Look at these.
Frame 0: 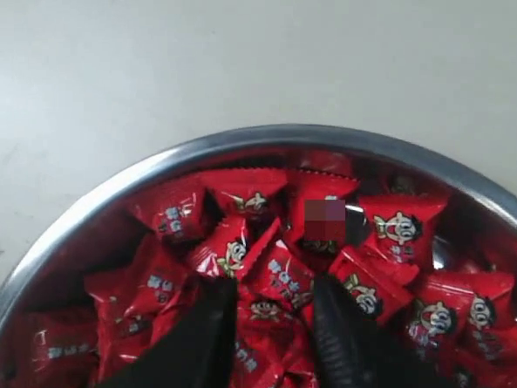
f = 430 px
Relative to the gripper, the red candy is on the right.
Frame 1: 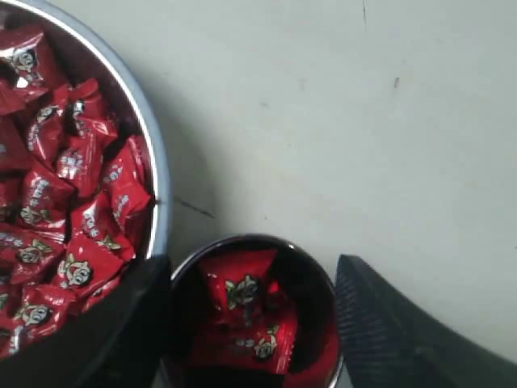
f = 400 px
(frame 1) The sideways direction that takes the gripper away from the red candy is right.
